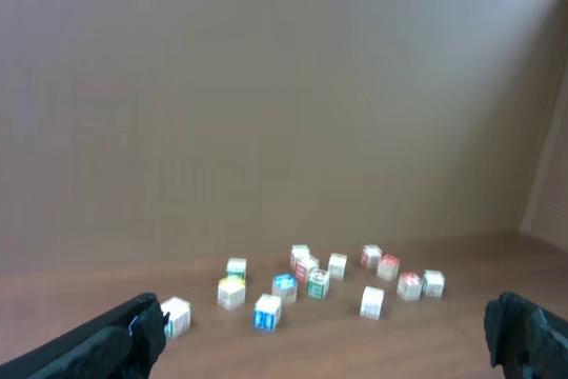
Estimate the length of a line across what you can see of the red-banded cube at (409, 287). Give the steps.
Actual span ~ 4.9 cm
Opposite edges: (407, 300), (412, 273)
Span in the image = sqrt((412 - 407)**2 + (300 - 273)**2) = 27 px
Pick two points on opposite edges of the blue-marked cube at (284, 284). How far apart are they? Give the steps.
Actual span ~ 4.5 cm
Opposite edges: (284, 274), (284, 303)
Span in the image = 303 - 274 = 29 px
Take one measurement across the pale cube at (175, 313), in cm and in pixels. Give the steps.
Actual span ~ 5.0 cm
Opposite edges: (175, 297), (175, 337)
Span in the image = 337 - 297 = 40 px
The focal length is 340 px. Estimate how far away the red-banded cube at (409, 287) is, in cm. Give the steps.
Depth = focal length * actual span / span in the image = 340 * 4.9 / 27 = 61.7 cm
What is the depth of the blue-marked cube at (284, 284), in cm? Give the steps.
Depth = focal length * actual span / span in the image = 340 * 4.5 / 29 = 52.8 cm
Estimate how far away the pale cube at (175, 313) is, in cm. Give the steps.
Depth = focal length * actual span / span in the image = 340 * 5.0 / 40 = 42.5 cm
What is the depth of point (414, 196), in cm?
82.5
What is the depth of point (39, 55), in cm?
45.7
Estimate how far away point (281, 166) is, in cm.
65.6
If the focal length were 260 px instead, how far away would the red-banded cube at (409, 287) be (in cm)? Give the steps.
Depth = focal length * actual span / span in the image = 260 * 4.9 / 27 = 47.2 cm
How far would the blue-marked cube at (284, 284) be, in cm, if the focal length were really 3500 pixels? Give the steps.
Depth = focal length * actual span / span in the image = 3500 * 4.5 / 29 = 543.1 cm
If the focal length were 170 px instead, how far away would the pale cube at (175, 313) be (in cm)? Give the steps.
Depth = focal length * actual span / span in the image = 170 * 5.0 / 40 = 21.2 cm
